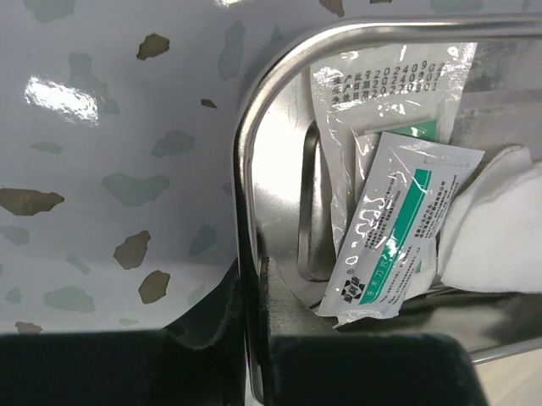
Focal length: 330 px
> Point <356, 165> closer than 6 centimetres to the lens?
No
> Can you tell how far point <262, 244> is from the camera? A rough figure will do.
14 centimetres from the camera.
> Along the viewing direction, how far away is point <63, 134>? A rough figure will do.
Roughly 10 centimetres from the viewpoint.
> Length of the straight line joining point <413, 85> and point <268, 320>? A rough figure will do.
10 centimetres or so.
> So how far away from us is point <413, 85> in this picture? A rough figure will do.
The depth is 12 centimetres.
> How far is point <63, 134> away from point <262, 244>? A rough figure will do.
8 centimetres or so.
